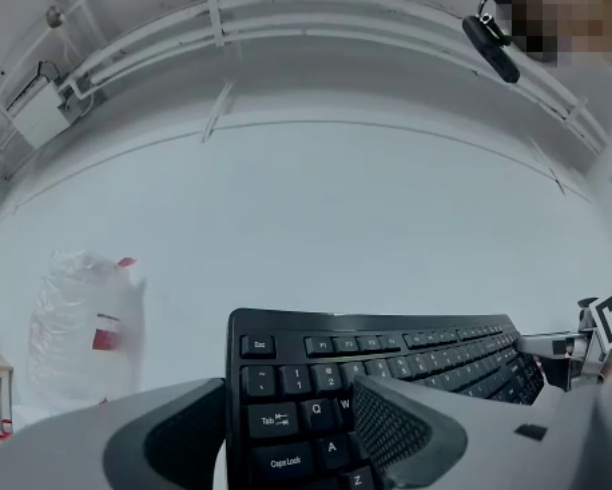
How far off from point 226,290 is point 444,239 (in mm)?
768

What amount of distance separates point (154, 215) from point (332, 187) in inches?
28.70

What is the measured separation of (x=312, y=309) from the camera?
0.551m

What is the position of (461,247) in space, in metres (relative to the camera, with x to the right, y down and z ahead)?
(0.574, -0.008, 0.648)

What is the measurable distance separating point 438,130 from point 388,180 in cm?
66.1

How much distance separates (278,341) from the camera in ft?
0.319

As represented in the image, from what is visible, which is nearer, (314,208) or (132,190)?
(314,208)

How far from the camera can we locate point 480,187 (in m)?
0.808

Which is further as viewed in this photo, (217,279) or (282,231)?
(282,231)

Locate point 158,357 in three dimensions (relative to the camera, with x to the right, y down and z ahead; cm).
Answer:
(-45.7, 33.0, 47.1)

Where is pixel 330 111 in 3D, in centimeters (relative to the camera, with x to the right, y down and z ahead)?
(13.7, -74.3, 104.1)

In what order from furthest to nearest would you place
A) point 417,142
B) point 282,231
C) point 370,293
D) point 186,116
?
point 186,116, point 417,142, point 282,231, point 370,293

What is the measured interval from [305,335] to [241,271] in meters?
0.544

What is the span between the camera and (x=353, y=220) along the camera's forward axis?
69.2 centimetres

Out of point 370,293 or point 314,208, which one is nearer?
point 370,293

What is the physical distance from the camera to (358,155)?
0.859 m

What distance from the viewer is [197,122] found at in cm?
104.4

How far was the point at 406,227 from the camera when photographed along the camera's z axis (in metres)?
0.682

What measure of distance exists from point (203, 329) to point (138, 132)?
1504 mm

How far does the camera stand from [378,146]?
35.40 inches

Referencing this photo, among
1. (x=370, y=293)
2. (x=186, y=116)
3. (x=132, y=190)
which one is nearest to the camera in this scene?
(x=370, y=293)

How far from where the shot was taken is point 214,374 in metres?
0.458

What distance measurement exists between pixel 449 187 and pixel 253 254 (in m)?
0.865
